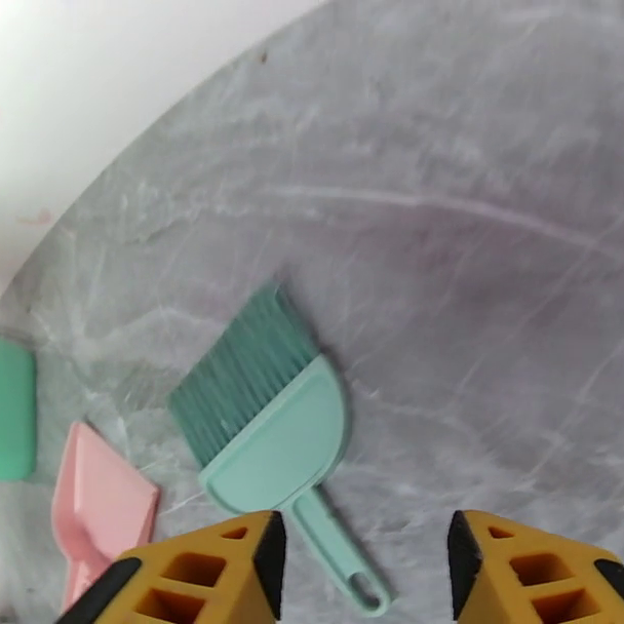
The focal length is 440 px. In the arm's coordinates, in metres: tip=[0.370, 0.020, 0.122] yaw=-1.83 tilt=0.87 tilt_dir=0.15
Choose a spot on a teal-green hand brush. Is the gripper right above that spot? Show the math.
Teal-green hand brush: at (259, 411)
Going straight down, the gripper lands at: (472, 480)
Gap right in the picture ≈ -0.123 m
Gap up in the picture ≈ 0.039 m
Picture right, in the arm's axes = (cos(yaw), sin(yaw)) = (cos(-1.83), sin(-1.83)) = (-0.256, -0.967)
Picture up, in the arm's axes = (-sin(yaw), cos(yaw)) = (0.967, -0.256)
Move = gap right × picture right + gap up × picture up = -0.123 × (-0.256, -0.967) + 0.039 × (0.967, -0.256) = (0.069, 0.109) m
Target = tip + move = (0.370, 0.020) + (0.069, 0.109) = (0.439, 0.129) m
Length of the move = √(0.069² + 0.109²) = 0.129 m
Lined up (within 0.02 m)? 0.129 ≥ 0.02, so no
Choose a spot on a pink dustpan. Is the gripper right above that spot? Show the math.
Pink dustpan: at (105, 505)
Going straight down, the gripper lands at: (472, 480)
Gap right in the picture ≈ -0.315 m
Gap up in the picture ≈ -0.053 m
Picture right, in the arm's axes = (cos(yaw), sin(yaw)) = (cos(-1.83), sin(-1.83)) = (-0.256, -0.967)
Picture up, in the arm's axes = (-sin(yaw), cos(yaw)) = (0.967, -0.256)
Move = gap right × picture right + gap up × picture up = -0.315 × (-0.256, -0.967) + (-0.053) × (0.967, -0.256) = (0.029, 0.318) m
Target = tip + move = (0.370, 0.020) + (0.029, 0.318) = (0.399, 0.338) m
Length of the move = √(0.029² + 0.318²) = 0.319 m
Lined up (within 0.02 m)? 0.319 ≥ 0.02, so no
